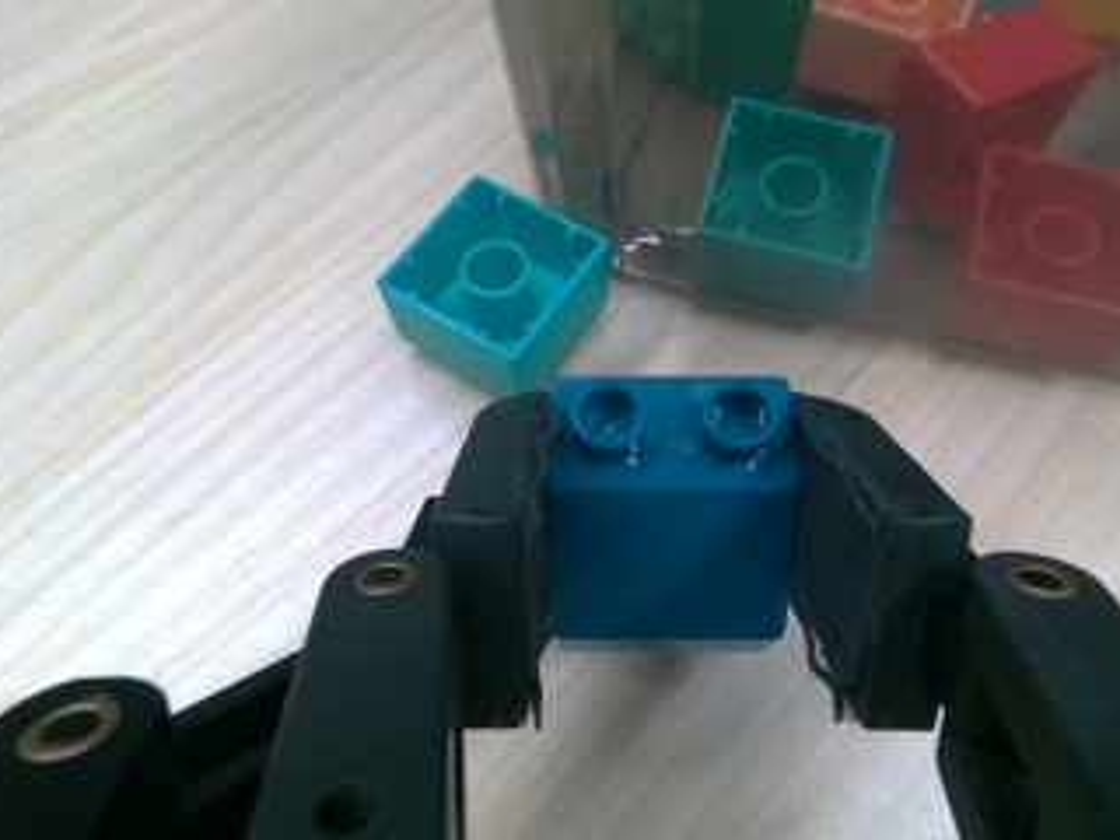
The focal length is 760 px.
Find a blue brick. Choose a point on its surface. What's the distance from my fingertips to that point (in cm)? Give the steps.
Where the fingertips would meet: at (669, 470), depth ≈ 11.4 cm
Blue brick: at (495, 288), depth ≈ 14.9 cm
Forward = object depth - fingertip depth = 14.9 - 11.4 = 3.5 cm
Right of the fingertips ≈ -3.1 cm
Down from the fingertips ≈ -3.3 cm
Straight-line distance = √(forward² + right² + down²) = √(3.5² + (-3.1)² + (-3.3)²) = 5.7 cm
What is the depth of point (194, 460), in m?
0.15
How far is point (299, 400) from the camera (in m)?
0.15
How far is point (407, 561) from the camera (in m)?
0.07
